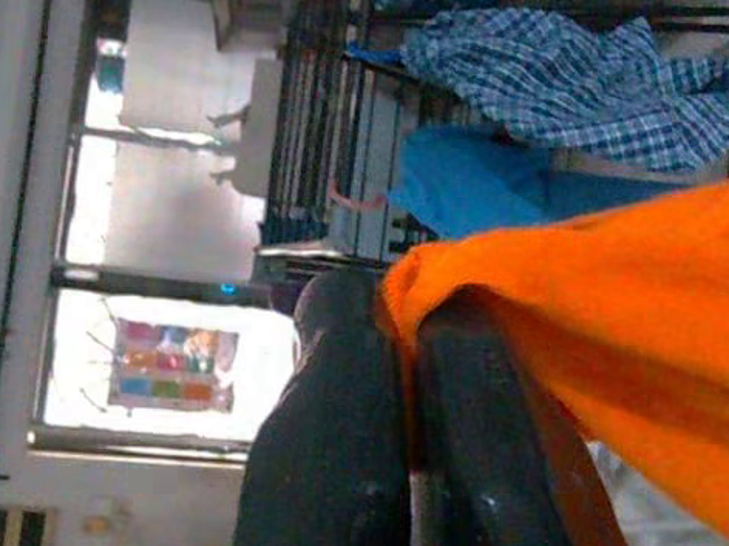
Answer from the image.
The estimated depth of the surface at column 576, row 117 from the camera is 67.4 cm.
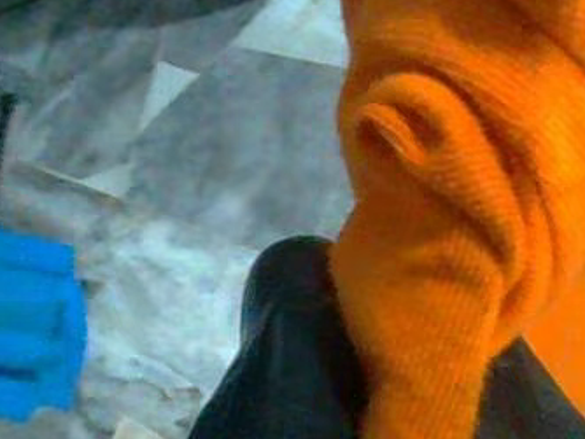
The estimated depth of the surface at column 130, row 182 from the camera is 115.0 cm.
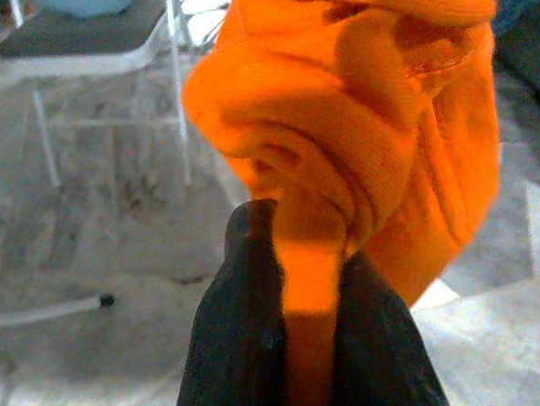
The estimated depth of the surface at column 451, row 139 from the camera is 10.2 cm.
